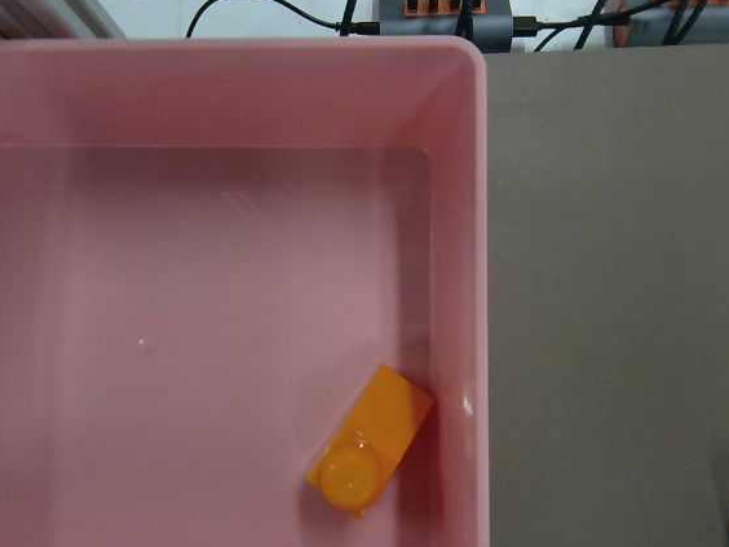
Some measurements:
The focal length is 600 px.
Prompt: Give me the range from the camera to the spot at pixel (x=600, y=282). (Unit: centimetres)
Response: 31.9 cm

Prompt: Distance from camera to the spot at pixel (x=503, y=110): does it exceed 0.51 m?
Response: no

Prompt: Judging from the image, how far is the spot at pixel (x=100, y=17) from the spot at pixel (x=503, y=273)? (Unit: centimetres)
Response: 23.6 cm

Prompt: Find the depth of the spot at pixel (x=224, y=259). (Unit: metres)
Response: 0.322 m

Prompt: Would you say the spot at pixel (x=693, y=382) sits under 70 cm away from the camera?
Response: yes

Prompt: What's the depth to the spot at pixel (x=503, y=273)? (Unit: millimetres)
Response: 320 mm

